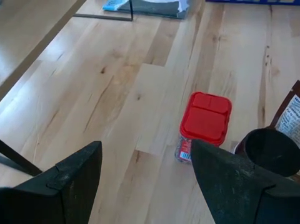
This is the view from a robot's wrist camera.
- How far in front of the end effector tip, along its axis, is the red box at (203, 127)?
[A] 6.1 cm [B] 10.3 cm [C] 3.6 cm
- B
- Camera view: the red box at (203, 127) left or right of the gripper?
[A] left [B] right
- B
